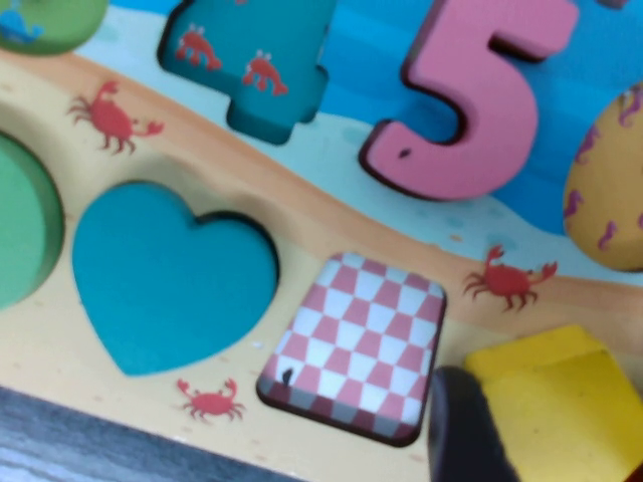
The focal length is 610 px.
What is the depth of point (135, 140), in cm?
9.2
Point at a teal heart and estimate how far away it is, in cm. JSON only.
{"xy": [177, 285], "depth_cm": 9.0}
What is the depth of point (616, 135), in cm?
9.9
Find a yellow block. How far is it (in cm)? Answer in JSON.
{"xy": [548, 409], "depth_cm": 9.2}
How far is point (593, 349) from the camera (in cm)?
9.4
